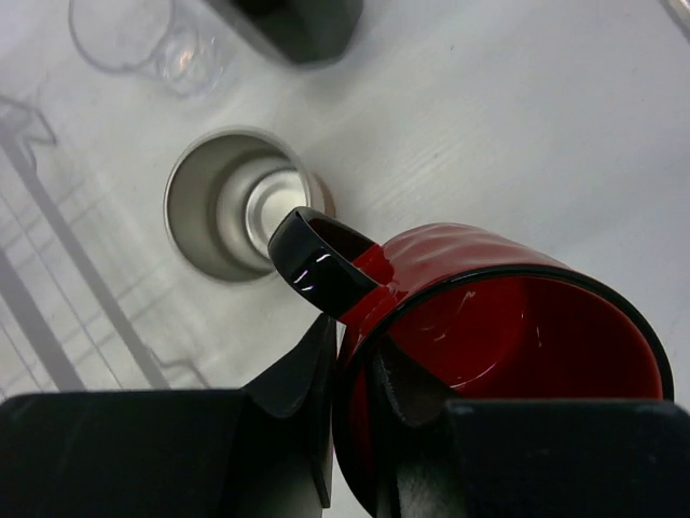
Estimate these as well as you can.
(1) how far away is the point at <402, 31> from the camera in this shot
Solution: 26.5cm
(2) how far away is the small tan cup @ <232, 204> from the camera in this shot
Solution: 26.7cm
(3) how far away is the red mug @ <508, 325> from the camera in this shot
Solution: 16.4cm
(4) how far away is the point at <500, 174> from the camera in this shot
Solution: 26.2cm
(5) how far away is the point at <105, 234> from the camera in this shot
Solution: 30.6cm
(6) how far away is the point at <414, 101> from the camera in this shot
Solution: 26.6cm
